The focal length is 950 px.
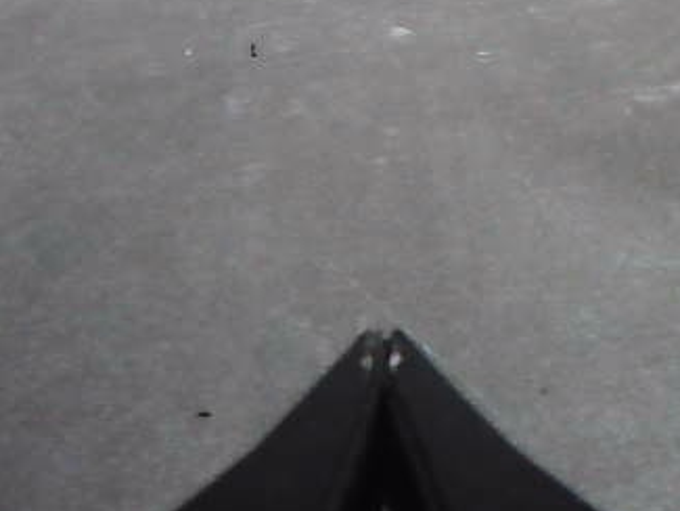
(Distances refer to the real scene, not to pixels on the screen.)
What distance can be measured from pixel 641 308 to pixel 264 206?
148 millimetres

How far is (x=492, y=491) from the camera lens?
0.290 feet

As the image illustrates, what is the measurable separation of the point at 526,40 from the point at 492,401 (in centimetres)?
24.5

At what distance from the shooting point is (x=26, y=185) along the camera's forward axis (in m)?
0.401

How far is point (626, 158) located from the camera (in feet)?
1.257

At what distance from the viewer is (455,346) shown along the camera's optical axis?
0.306 meters

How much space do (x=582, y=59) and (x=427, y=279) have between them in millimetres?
180

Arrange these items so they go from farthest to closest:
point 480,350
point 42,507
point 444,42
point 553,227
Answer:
point 444,42 → point 553,227 → point 480,350 → point 42,507

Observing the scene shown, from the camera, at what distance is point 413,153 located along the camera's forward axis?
1.306ft

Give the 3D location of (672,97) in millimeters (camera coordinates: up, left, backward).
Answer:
(71, -150, -418)

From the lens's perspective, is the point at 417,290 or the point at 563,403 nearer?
the point at 563,403

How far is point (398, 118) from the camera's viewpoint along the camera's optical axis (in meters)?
0.421

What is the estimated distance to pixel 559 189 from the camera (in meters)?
0.369

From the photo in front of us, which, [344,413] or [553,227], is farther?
[553,227]

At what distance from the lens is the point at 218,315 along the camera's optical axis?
0.327 metres

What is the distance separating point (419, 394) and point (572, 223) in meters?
0.255

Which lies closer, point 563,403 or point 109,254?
point 563,403

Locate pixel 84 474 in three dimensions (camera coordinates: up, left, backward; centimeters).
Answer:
(-6.1, 7.2, -28.0)

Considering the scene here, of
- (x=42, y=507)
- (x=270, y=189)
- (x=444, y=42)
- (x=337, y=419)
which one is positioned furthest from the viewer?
(x=444, y=42)

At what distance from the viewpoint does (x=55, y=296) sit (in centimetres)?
34.2

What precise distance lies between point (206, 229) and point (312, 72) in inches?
5.15

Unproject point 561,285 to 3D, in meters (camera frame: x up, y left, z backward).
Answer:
(-0.010, -0.076, -0.325)

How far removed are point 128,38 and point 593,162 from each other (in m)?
0.263
